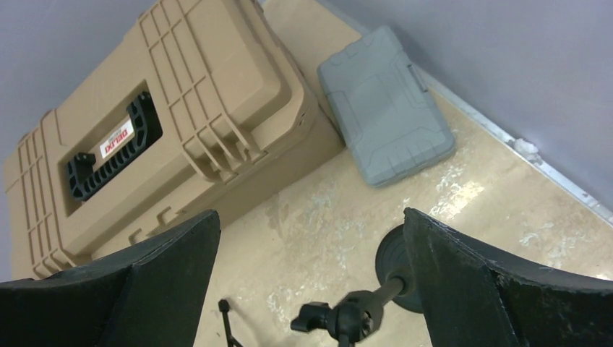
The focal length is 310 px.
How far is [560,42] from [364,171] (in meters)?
0.22

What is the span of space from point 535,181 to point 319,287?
30.1 cm

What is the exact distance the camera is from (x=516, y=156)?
368 mm

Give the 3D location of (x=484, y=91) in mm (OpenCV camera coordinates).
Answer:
(212, -106, 382)

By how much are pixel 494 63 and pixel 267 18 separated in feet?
1.34

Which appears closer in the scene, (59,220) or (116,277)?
(116,277)

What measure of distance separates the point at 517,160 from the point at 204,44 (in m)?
0.37

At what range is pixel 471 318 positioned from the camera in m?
0.09

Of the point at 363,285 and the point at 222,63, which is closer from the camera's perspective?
the point at 222,63

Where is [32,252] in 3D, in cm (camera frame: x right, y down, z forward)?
(-33.9, 9.0, 37.5)

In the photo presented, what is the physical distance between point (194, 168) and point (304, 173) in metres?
0.19

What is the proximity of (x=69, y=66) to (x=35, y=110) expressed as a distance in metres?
0.10

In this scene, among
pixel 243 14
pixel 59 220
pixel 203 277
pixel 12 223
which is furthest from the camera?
pixel 12 223

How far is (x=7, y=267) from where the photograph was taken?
0.69 m

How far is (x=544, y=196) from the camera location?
34.9 cm

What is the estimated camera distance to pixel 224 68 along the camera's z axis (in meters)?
0.29

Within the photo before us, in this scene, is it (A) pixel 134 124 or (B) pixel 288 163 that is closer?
(A) pixel 134 124

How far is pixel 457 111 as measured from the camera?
1.332 feet

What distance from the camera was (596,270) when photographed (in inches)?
12.61

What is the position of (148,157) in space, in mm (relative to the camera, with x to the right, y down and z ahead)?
(-165, -20, 313)

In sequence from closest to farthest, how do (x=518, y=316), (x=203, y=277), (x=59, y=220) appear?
(x=518, y=316) → (x=203, y=277) → (x=59, y=220)

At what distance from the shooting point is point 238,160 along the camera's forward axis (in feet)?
0.97

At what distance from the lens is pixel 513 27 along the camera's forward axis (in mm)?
270
